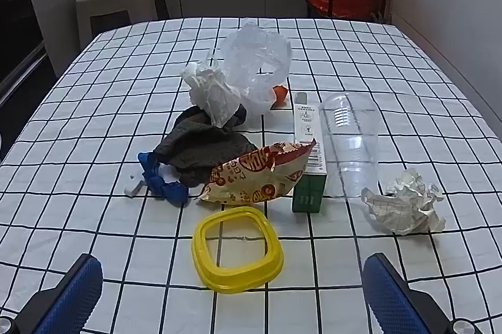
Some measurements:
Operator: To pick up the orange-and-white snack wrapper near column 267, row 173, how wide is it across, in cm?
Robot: 4.2
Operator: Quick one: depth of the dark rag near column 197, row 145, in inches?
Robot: 12.7
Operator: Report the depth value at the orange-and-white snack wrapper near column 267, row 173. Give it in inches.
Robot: 9.9
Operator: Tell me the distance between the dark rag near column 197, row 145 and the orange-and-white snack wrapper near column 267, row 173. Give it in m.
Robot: 0.099
